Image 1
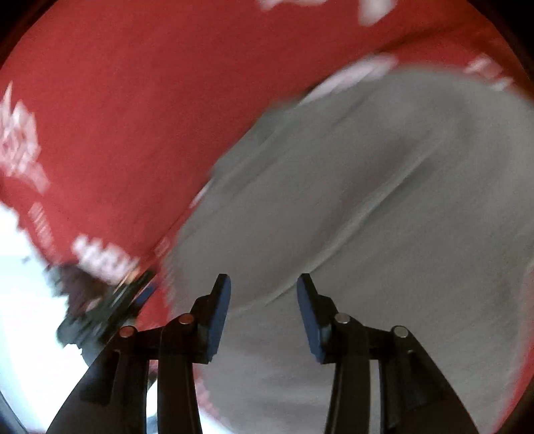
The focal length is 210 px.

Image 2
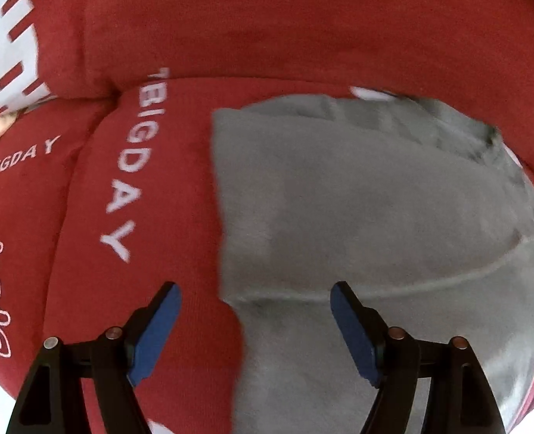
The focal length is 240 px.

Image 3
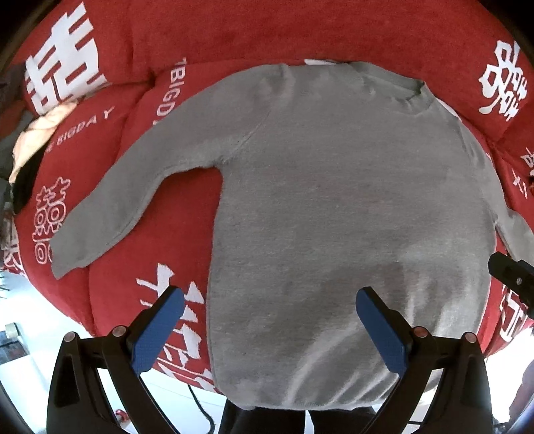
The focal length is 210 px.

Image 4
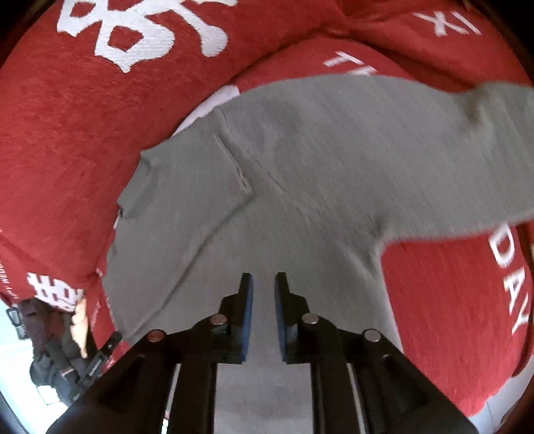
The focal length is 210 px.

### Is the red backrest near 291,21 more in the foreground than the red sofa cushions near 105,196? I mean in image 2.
yes

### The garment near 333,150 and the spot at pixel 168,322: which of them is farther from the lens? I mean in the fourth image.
spot at pixel 168,322

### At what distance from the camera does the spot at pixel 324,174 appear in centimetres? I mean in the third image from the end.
16.4

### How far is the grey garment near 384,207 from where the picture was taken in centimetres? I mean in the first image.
12.6

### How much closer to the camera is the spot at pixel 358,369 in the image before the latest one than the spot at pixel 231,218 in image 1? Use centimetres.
8.9

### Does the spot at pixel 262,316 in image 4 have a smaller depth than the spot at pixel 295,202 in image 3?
yes

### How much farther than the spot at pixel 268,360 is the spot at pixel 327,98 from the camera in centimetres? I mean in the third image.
4.1

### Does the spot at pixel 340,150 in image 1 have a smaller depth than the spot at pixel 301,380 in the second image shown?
no

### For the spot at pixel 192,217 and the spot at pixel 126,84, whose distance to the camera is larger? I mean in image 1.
spot at pixel 192,217

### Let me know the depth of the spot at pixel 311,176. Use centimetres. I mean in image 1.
17.2

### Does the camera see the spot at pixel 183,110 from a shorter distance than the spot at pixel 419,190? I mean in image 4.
no

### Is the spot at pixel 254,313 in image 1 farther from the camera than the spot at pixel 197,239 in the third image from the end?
yes

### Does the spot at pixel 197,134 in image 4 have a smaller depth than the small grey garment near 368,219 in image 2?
no

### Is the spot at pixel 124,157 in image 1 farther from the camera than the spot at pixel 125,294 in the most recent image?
no

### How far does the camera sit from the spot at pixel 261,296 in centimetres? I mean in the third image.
18.3

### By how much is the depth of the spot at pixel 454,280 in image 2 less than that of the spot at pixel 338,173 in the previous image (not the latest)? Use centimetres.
5.4

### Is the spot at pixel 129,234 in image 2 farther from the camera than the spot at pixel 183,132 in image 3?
no

